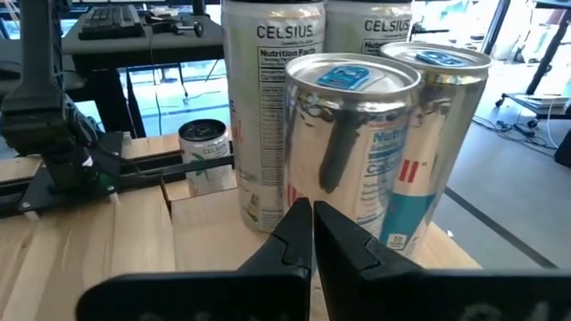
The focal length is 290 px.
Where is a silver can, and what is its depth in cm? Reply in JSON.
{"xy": [351, 93], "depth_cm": 10.1}
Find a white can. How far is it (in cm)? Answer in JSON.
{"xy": [274, 30], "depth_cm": 13.7}
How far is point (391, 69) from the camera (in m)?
0.12
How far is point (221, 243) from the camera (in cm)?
20.9
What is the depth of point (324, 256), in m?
0.08
